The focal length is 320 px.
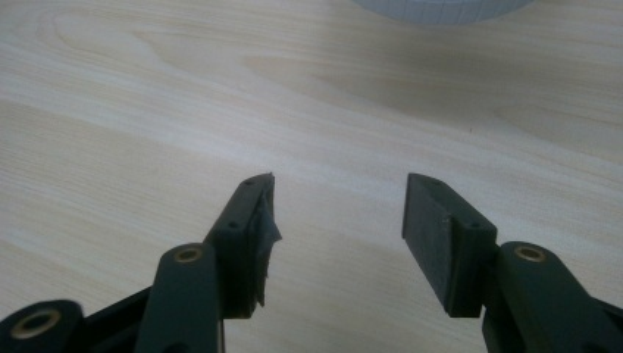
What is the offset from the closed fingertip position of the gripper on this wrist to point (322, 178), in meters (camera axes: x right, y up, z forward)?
(-0.003, 0.008, 0.055)

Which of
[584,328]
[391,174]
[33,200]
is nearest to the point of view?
[584,328]

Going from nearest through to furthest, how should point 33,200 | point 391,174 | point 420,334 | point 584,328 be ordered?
point 584,328 → point 420,334 → point 391,174 → point 33,200

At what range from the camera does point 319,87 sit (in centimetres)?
18.3

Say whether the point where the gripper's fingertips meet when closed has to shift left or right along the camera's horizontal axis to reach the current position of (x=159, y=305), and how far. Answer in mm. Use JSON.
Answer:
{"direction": "left", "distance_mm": 34}

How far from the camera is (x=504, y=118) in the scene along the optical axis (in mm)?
164

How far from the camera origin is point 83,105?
0.201 meters

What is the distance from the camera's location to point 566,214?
5.77 inches

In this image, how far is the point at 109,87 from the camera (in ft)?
0.663

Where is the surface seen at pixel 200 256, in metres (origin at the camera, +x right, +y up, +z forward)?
(-0.023, -0.016, 0.066)

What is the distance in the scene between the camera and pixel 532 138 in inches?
6.24

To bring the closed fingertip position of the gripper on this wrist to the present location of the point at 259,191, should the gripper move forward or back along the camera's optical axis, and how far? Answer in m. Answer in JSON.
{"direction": "back", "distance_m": 0.023}

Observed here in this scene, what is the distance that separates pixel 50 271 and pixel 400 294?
0.184 metres

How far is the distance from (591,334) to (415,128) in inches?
5.14

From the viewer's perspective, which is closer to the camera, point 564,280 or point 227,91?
point 564,280

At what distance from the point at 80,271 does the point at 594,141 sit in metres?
0.270

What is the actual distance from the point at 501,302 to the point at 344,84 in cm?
14.1

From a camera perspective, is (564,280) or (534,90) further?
(534,90)

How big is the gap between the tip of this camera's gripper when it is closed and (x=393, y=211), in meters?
0.056

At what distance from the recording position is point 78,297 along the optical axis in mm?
165

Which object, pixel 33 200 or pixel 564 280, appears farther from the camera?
pixel 33 200

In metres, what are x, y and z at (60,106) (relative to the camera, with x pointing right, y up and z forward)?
(-0.160, 0.046, 0.203)

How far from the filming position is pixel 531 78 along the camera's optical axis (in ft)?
0.550

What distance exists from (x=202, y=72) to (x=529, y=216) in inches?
7.66

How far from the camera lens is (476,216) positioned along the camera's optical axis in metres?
0.076

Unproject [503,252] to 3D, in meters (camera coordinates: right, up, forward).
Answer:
(0.041, -0.016, 0.068)

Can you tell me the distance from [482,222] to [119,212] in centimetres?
17.8
